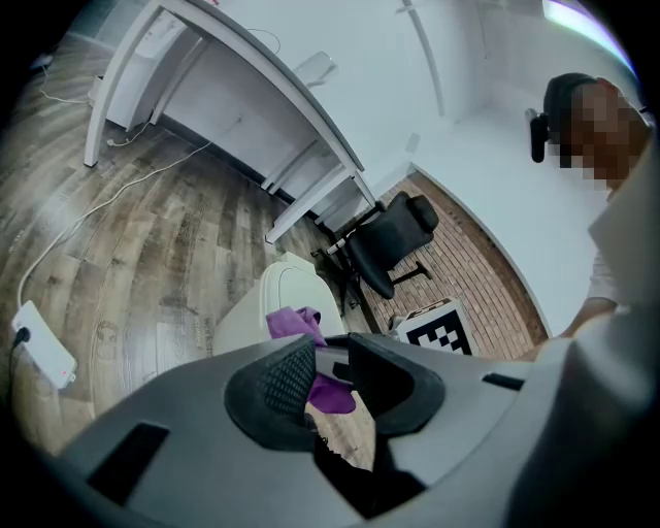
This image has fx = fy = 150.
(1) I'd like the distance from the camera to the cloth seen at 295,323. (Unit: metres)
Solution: 0.20 metres
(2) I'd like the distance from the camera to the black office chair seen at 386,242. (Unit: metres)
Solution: 1.29 metres
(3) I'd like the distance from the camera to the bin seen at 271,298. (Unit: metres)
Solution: 0.27 metres
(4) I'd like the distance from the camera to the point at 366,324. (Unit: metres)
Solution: 1.46 metres
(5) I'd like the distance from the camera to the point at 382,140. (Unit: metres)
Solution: 1.34 metres
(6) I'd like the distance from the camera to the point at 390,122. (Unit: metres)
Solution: 1.20 metres
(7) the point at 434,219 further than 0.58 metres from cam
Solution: yes
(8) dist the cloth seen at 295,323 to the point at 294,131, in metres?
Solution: 1.46 metres
